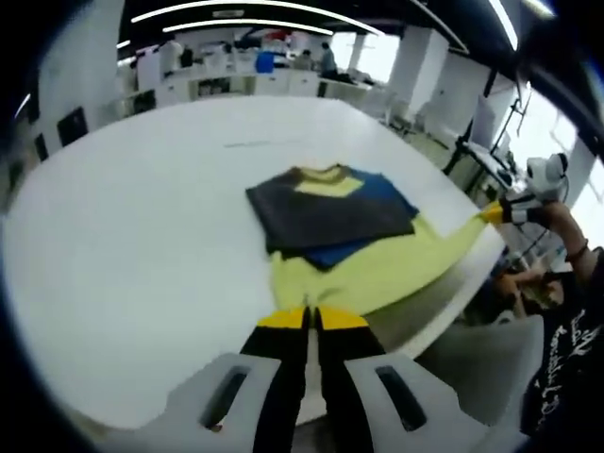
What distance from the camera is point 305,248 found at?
0.940 feet

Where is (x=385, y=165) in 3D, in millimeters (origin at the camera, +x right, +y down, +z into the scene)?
(225, -167, 551)

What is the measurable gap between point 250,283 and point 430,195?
511 millimetres

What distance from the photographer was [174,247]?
0.251 m

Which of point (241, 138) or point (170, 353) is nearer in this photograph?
point (170, 353)

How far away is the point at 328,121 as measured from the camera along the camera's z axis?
2.420 feet

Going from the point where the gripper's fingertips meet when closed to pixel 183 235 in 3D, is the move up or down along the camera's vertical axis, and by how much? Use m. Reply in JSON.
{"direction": "up", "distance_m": 0.029}

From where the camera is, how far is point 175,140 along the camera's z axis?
0.469 meters

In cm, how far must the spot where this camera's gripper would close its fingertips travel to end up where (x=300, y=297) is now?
12.7

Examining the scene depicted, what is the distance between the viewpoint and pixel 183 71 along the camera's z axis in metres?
1.874

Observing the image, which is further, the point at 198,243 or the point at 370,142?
the point at 370,142

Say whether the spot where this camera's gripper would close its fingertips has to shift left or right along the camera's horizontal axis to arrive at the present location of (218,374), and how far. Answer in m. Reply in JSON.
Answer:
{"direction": "left", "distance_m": 0.028}

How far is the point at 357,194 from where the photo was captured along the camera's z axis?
1.347 feet

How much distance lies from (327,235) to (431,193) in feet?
1.280

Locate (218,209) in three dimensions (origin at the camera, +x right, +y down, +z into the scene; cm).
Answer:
(-15.7, -2.1, 32.0)

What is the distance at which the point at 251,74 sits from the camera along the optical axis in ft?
5.630

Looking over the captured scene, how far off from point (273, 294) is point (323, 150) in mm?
423

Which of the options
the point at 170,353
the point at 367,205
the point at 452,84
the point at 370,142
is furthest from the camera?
the point at 452,84

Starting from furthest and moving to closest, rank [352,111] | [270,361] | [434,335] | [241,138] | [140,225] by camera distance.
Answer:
[352,111] > [241,138] > [140,225] > [434,335] > [270,361]

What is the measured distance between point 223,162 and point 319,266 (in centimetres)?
32.2

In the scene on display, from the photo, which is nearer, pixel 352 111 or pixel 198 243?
pixel 198 243

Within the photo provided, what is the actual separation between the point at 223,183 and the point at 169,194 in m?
0.115

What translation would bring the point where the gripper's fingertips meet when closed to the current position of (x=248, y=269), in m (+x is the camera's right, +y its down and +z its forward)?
(-0.080, 0.014, 0.134)

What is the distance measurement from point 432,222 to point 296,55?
549.3 cm

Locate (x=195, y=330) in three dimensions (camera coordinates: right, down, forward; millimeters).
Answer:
(-135, 129, 184)

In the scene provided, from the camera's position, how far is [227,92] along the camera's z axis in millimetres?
3541

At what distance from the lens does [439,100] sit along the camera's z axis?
3266 mm
